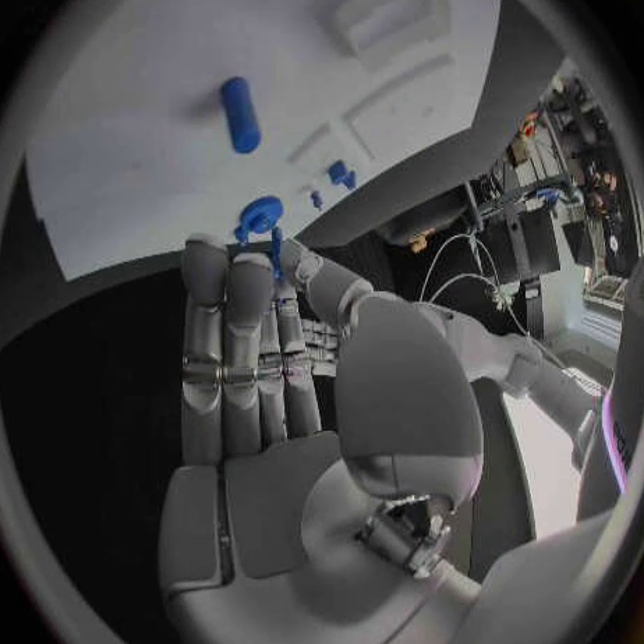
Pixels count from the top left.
Operator: Is the distance from the camera to the point at (368, 172) greater than the distance to the point at (226, 183)?
Robot: Yes.
Operator: depth of the point at (424, 177)
Give it in millimetres.
Robot: 348 millimetres.
Operator: As seen in the photo, which lies farther from the camera: the point at (193, 176) or the point at (271, 180)?
Robot: The point at (271, 180).
